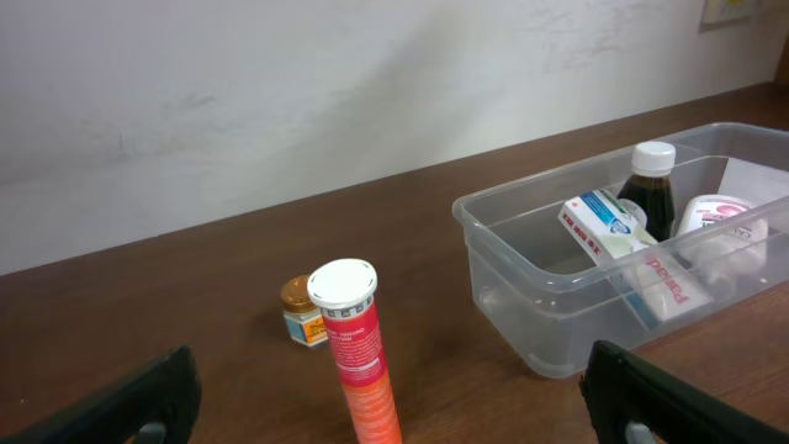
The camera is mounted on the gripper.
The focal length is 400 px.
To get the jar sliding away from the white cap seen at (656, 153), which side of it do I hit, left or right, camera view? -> right
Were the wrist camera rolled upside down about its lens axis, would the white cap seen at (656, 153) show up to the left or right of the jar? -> left
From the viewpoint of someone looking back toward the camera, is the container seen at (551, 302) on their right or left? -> left
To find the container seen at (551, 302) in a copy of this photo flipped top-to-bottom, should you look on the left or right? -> right
